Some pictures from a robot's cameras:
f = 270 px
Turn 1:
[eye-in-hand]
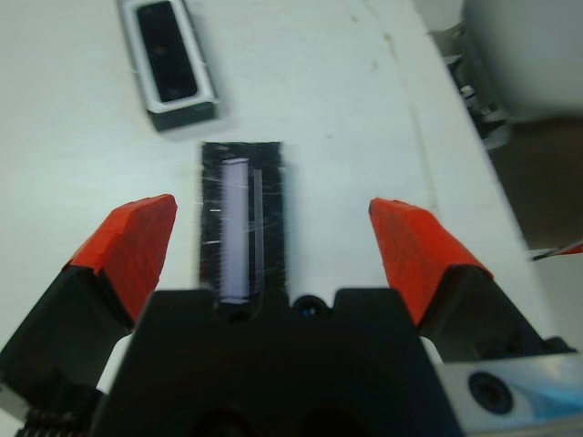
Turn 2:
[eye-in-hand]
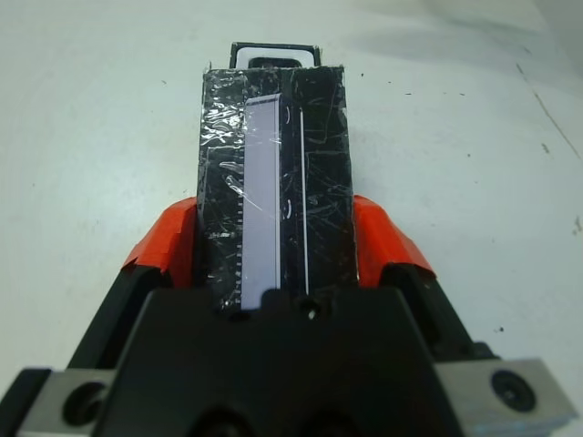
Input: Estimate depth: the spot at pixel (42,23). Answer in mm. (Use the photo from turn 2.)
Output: As far as I can tell, the spot at pixel (42,23) is 196 mm from the camera.
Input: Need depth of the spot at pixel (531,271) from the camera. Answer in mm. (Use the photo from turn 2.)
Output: Seen from the camera, the spot at pixel (531,271) lies at a depth of 134 mm.
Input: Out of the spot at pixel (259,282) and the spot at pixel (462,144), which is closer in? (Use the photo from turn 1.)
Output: The nearer to the camera, of the spot at pixel (259,282) and the spot at pixel (462,144), is the spot at pixel (259,282).
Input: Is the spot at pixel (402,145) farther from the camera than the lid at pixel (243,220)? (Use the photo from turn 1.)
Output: Yes.
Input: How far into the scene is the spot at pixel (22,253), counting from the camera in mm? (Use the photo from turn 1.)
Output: Along the camera's viewing axis, the spot at pixel (22,253) is 178 mm out.
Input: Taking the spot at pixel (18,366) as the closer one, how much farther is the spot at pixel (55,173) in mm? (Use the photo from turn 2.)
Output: Compared with the spot at pixel (18,366), the spot at pixel (55,173) is farther from the lens by 37 mm.
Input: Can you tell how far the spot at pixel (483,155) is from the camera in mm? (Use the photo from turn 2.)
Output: The spot at pixel (483,155) has a depth from the camera of 165 mm.
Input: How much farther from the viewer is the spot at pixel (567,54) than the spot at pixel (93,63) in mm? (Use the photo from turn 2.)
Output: From the viewpoint, the spot at pixel (567,54) is farther than the spot at pixel (93,63) by approximately 36 mm.
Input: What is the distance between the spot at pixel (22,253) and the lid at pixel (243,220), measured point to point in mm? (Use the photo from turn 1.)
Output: The distance of the spot at pixel (22,253) from the lid at pixel (243,220) is about 150 mm.
